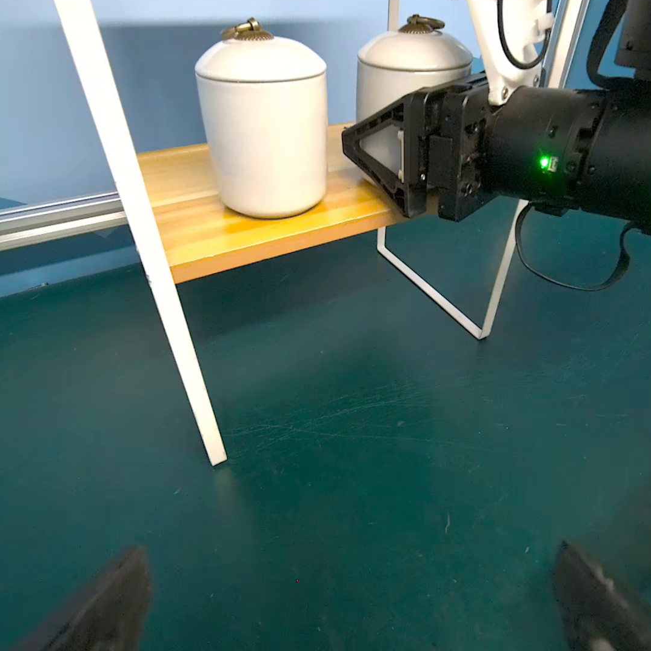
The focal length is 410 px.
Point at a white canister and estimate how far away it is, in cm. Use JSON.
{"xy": [258, 73], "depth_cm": 20.9}
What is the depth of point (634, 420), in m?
0.348
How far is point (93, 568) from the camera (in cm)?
25.5
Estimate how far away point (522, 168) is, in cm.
20.8
